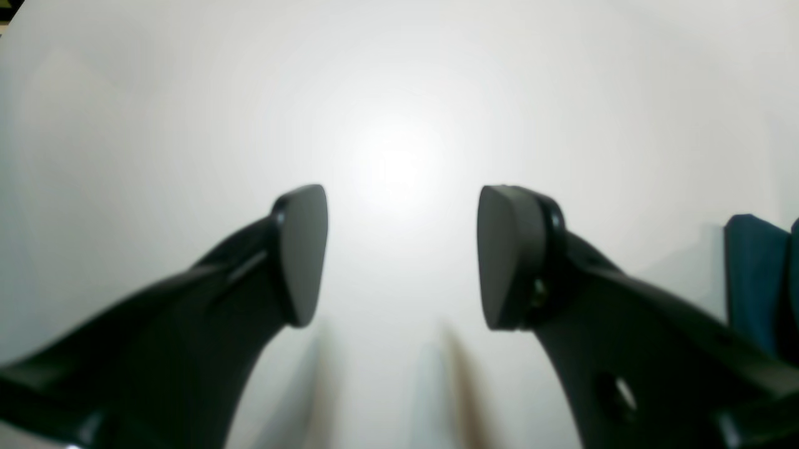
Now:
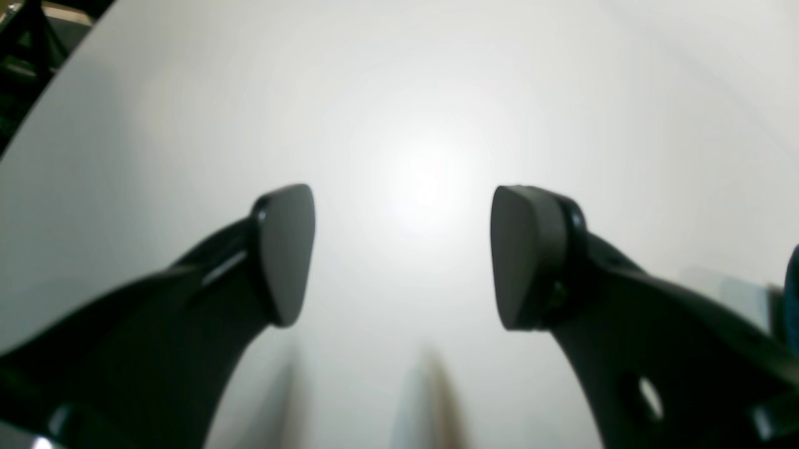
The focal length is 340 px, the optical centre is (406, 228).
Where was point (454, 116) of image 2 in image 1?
[364, 78]
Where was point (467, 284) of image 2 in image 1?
[384, 257]
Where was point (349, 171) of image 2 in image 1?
[248, 147]
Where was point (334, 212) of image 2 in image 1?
[234, 194]
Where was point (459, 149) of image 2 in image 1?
[371, 113]
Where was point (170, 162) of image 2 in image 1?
[46, 155]
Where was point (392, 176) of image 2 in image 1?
[297, 148]
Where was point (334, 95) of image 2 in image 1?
[230, 65]
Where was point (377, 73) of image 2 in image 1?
[277, 36]
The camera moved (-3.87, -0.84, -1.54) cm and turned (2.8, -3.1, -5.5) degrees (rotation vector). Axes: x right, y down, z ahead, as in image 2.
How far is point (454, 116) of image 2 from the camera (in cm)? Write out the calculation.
Same point in image 1: (364, 78)
Lens distortion: small
Corrected for the turn = (364, 78) rotated by (-2.8, 3.1, 5.5) degrees = (397, 96)
Disparity in x = 397 - 454 = -57 px
Pixels from centre = 397 - 406 = -9 px
Depth = (focal length * move right - pixels from centre * move ahead) / disparity = (340 * (-3.87) - (-9) * (-1.54)) / (-57) = (-1315.8 - 13.86) / (-57) = -1329.66 / (-57) = 23.3 cm
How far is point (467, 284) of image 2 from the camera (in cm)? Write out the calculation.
Same point in image 1: (384, 257)
Lens distortion: small
Corrected for the turn = (384, 257) rotated by (-2.8, 3.1, 5.5) degrees = (399, 272)
Disparity in x = 399 - 467 = -68 px
Pixels from centre = 399 - 406 = -7 px
Depth = (focal length * move right - pixels from centre * move ahead) / disparity = (340 * (-3.87) - (-7) * (-1.54)) / (-68) = (-1315.8 - 10.78) / (-68) = -1326.58 / (-68) = 19.5 cm
